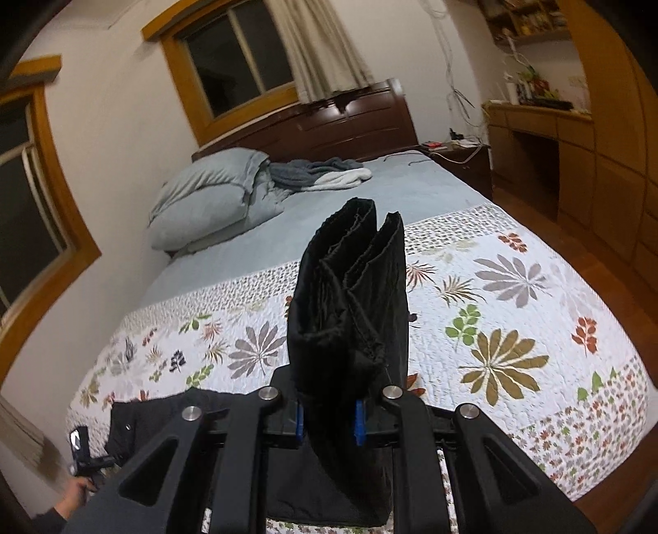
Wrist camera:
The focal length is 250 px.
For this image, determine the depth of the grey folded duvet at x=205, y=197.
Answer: roughly 45.8 inches
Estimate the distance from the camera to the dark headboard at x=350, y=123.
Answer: roughly 64.3 inches
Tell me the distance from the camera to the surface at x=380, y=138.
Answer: roughly 65.2 inches
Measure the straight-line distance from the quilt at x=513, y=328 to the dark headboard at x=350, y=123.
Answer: roughly 71.3 inches
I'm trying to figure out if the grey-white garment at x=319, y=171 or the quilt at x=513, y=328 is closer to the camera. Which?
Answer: the quilt
